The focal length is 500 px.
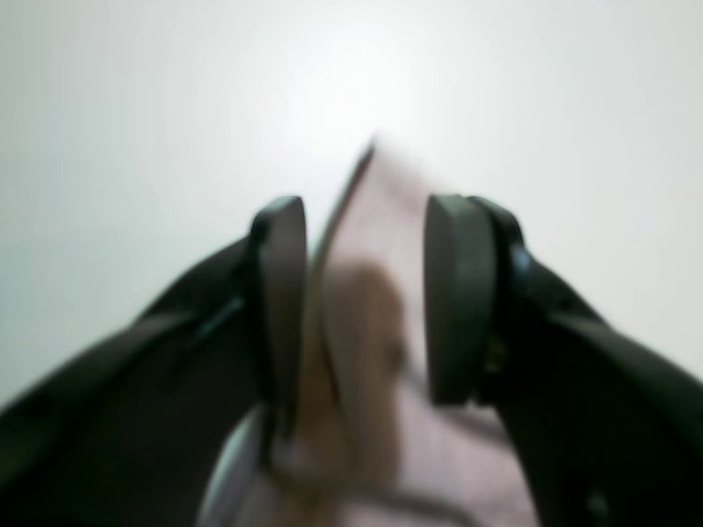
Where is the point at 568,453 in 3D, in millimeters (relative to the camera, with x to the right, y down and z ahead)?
(33, 29, 74)

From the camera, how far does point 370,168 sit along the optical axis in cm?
16.7

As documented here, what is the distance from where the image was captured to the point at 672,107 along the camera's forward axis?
0.20 meters

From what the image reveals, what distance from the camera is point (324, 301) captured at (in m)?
0.16

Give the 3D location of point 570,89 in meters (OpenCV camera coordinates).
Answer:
(0.087, -0.069, 0.192)

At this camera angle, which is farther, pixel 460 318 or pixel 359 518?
pixel 359 518

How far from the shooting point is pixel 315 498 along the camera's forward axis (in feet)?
0.51

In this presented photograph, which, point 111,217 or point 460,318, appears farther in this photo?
point 111,217

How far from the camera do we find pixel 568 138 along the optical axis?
0.622 feet

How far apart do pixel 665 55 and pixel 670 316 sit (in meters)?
0.11

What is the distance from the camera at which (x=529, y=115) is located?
0.19m

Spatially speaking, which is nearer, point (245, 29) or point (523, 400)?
point (523, 400)

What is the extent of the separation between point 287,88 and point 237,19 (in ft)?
0.09

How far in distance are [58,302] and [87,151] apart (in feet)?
0.14

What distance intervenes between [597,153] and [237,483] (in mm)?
176

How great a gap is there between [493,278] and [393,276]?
8.0cm

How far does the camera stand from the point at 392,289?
0.17 meters

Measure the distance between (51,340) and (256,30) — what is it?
0.11 metres

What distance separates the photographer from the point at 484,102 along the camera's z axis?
18.1 cm

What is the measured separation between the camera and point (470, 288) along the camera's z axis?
87mm

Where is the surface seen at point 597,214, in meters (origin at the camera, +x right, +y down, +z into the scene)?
(0.097, -0.019, 0.191)
